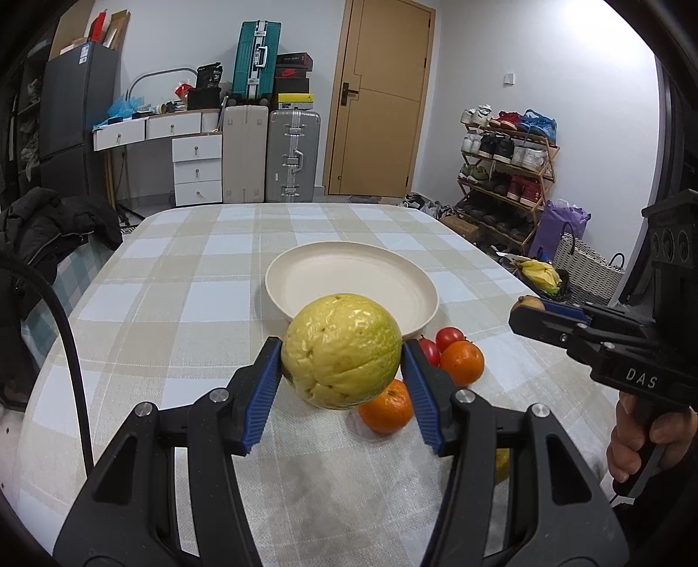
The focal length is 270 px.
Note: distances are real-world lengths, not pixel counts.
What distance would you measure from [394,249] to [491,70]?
2491 millimetres

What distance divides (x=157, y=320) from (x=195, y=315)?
0.173 ft

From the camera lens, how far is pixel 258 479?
0.151 m

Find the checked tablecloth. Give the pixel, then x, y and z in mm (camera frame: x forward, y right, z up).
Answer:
(175,314), at (290, -212, -52)

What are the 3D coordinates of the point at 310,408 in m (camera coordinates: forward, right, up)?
(0.217, -0.029, -0.121)

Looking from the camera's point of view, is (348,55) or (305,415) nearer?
(305,415)

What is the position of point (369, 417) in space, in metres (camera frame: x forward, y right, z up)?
(0.192, 0.021, -0.115)

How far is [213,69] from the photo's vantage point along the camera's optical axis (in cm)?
141.6

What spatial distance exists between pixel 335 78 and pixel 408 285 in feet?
8.295

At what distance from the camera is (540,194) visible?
4.669 feet

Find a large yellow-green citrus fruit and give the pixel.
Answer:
(341, 351)

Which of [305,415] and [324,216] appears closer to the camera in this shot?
[305,415]

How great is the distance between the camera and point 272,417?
20.4 cm

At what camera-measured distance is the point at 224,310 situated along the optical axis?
1.033ft

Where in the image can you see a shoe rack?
(506, 166)

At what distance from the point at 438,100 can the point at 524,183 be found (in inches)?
63.23

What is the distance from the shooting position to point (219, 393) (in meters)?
0.072

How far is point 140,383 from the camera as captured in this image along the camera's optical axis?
194 millimetres

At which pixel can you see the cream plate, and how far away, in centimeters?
(301, 279), 38.3 centimeters

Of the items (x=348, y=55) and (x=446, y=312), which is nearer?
(x=446, y=312)

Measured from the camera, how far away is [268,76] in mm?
1533
